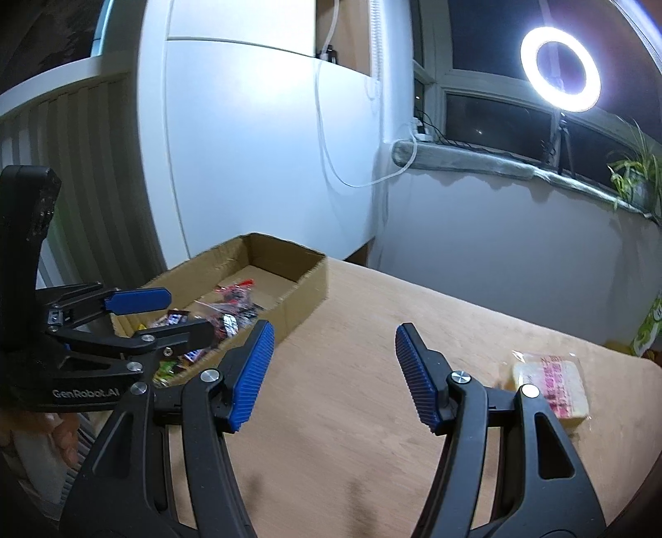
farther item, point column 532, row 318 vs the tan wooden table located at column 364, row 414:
Point column 532, row 318.
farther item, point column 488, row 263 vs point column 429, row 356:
Point column 488, row 263.
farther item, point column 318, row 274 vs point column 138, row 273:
Point column 138, row 273.
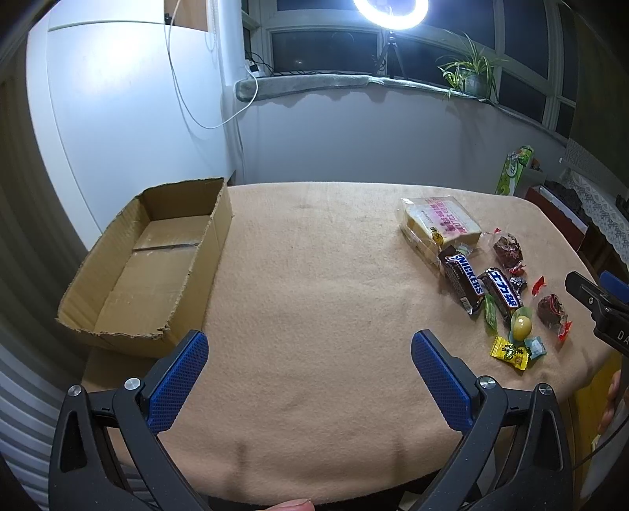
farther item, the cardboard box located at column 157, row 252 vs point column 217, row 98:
Point column 217, row 98.
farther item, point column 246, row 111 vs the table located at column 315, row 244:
Point column 246, row 111.
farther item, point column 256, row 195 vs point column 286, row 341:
Point column 256, row 195.
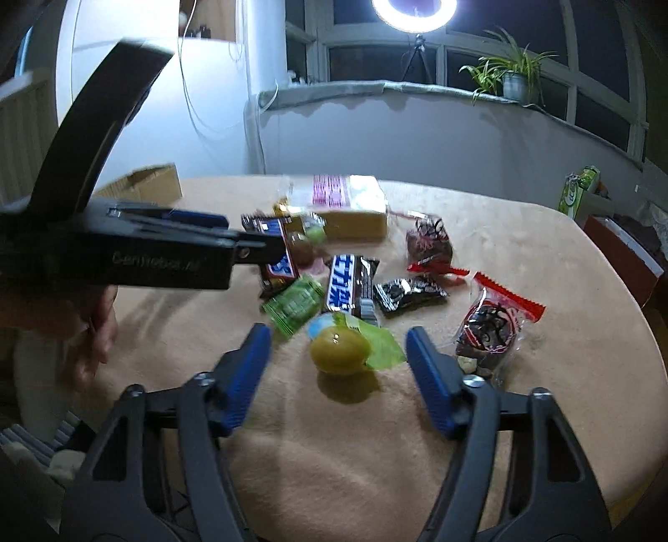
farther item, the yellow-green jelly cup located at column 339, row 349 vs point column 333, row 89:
Point column 333, row 89.
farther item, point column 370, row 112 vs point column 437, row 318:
Point column 370, row 112.
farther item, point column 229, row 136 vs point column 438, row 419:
Point column 229, row 136.
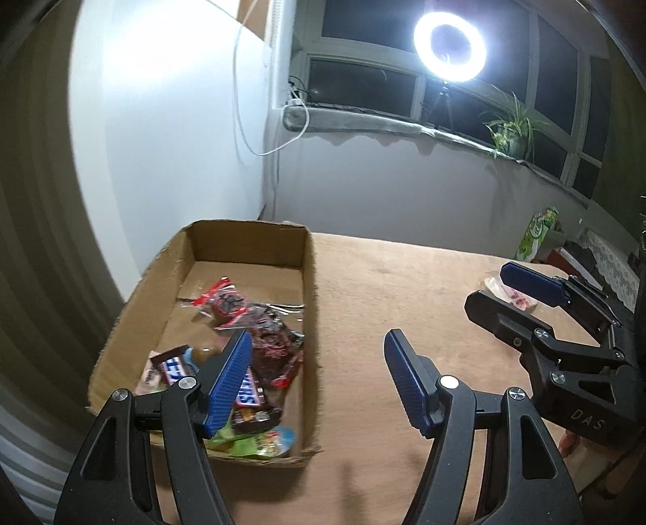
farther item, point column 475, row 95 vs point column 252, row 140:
Point column 475, row 95.
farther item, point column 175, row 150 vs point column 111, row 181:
Point column 175, row 150.
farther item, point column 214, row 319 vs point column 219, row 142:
Point column 219, row 142.
